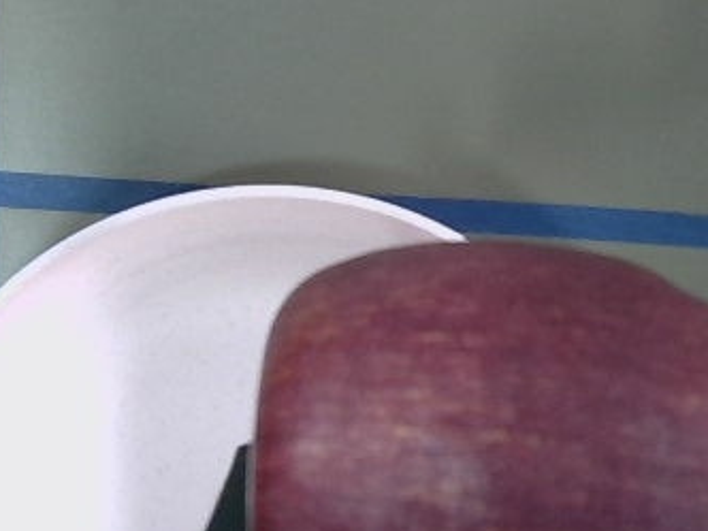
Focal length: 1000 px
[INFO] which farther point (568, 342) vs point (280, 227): point (280, 227)
